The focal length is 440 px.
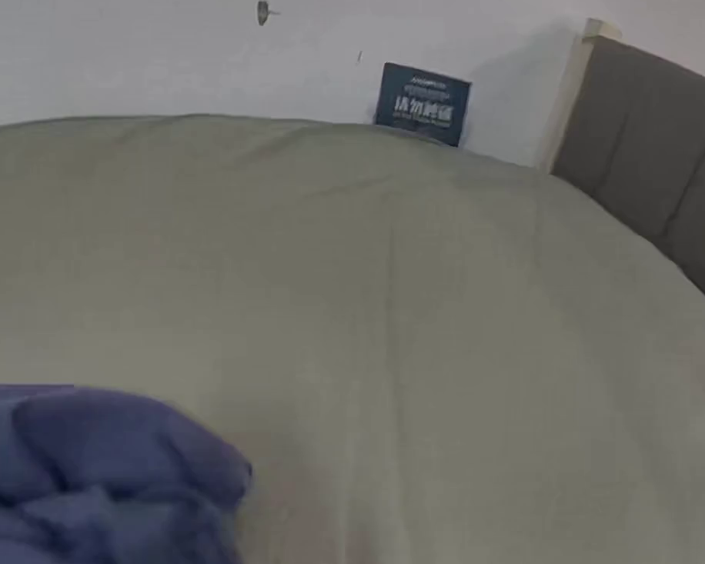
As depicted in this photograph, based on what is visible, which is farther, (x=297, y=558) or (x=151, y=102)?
(x=151, y=102)

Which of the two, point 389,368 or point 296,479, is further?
point 389,368

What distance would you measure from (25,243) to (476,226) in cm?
35.1

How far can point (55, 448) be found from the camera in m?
0.135

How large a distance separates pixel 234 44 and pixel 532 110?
57.7 centimetres

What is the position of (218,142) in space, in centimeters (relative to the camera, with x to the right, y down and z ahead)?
(-12.4, -14.2, 41.2)

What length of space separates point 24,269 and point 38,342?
0.070 metres

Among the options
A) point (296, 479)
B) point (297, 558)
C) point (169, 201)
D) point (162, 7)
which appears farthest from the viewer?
point (162, 7)

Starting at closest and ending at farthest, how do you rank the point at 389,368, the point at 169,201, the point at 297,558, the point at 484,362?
the point at 297,558
the point at 389,368
the point at 484,362
the point at 169,201

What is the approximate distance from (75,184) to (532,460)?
1.233ft

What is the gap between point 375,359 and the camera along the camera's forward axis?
0.735ft

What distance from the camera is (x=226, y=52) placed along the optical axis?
0.667m

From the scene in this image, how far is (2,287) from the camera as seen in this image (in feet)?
0.662

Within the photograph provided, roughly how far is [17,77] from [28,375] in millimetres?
710

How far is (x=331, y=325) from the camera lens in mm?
236

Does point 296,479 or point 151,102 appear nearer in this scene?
point 296,479

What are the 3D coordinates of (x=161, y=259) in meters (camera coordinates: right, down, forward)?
(-0.114, -0.017, 0.249)

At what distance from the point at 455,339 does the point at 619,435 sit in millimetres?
121

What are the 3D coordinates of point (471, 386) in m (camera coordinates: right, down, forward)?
(0.065, 0.053, 0.227)

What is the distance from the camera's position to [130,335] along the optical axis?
0.197 metres

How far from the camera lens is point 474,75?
778 millimetres

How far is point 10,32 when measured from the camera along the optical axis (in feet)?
1.692

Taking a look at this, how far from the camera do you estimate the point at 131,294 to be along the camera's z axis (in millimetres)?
220
